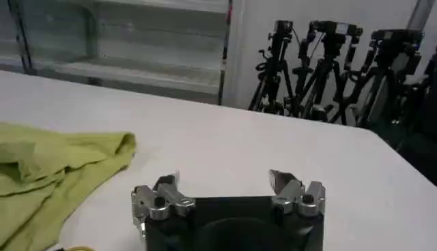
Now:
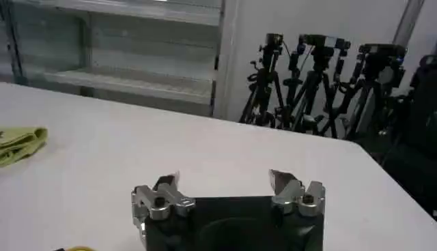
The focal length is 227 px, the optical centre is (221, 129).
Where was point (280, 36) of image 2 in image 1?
[290, 23]
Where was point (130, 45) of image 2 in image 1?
[136, 35]
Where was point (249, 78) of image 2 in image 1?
[257, 67]
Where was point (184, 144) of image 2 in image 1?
[194, 132]
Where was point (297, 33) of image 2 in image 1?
[308, 21]
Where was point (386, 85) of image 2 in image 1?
[400, 73]
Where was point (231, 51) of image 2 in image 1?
[239, 40]
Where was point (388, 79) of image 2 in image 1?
[403, 66]
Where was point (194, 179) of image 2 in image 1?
[206, 166]
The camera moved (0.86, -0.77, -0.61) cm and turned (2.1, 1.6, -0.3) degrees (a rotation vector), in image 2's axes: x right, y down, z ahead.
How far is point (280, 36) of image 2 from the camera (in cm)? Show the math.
Same point in image 1: (290, 23)
Lens distortion: small
Without the rotation = (290, 23) rotated by (-2.1, -1.6, 0.3) degrees = (283, 34)
Disparity in x = 283 - 280 = 3 px, too small to triangulate
Depth by eye ~ 102.1 cm
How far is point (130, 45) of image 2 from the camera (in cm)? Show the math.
Same point in image 1: (136, 35)
Lens distortion: small
Without the rotation = (136, 35) rotated by (-2.1, -1.6, 0.3) degrees = (130, 43)
Disparity in y = 43 - 45 = -2 px, too small to triangulate
Depth by eye ~ 144.3 cm
